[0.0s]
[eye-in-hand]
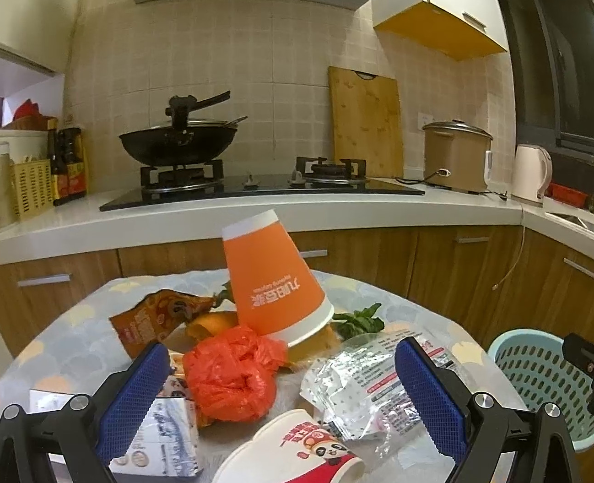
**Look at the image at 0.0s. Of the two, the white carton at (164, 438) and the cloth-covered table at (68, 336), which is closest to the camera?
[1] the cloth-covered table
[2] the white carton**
[2]

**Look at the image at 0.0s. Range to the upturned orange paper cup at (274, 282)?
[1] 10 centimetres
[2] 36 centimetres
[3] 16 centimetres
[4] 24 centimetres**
[4]

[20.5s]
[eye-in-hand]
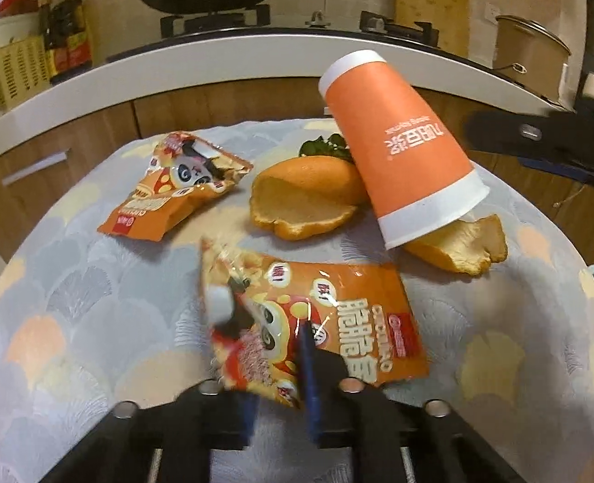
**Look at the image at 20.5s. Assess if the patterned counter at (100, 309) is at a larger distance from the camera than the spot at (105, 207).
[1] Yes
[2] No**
[2]

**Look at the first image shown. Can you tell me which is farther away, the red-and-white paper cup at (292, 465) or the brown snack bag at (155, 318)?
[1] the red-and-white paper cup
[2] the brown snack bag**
[2]

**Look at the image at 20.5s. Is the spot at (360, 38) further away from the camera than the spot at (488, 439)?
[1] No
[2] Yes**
[2]

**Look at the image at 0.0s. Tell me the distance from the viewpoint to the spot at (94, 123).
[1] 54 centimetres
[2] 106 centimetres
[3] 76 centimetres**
[3]

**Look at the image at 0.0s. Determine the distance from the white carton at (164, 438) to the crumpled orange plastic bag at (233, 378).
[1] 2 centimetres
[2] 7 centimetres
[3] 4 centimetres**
[2]

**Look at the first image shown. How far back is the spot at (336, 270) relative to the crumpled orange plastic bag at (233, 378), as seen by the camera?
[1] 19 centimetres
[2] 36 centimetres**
[2]

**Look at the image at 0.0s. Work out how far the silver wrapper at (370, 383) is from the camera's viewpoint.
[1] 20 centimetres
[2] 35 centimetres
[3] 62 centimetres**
[1]

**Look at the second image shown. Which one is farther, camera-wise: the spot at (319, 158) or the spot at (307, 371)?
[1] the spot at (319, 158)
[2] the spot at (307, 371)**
[1]

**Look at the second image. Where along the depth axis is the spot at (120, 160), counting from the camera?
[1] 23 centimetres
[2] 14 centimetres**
[1]

